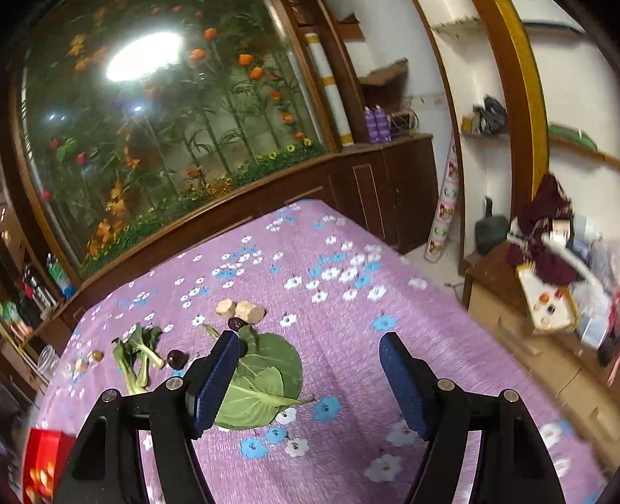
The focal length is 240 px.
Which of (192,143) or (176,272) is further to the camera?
(192,143)

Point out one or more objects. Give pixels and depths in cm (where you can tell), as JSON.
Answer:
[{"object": "red tray", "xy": [44, 445]}, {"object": "dark cherry", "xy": [235, 323], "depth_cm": 30.1}, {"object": "broad green leaf", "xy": [264, 377], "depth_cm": 22.5}]

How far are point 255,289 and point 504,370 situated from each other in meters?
0.355

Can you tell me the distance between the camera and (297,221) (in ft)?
1.773

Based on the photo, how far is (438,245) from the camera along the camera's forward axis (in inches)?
53.03

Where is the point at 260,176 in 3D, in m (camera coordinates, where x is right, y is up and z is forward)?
(-0.262, 0.411, 1.255)

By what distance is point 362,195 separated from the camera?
1.371 m

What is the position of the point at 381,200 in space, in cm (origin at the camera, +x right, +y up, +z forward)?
(41.7, 30.7, 137.1)

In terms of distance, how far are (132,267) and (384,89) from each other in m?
1.825

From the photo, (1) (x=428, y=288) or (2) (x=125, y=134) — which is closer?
(1) (x=428, y=288)

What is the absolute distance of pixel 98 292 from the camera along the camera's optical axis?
3.516ft

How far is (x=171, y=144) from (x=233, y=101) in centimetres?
40.1

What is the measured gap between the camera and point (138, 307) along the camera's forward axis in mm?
454

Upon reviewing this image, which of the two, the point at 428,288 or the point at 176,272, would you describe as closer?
the point at 428,288

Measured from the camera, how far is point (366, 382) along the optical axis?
7.72 inches

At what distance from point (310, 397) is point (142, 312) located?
1.434ft

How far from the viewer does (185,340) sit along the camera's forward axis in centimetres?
32.1

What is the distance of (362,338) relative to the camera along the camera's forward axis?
0.237 meters
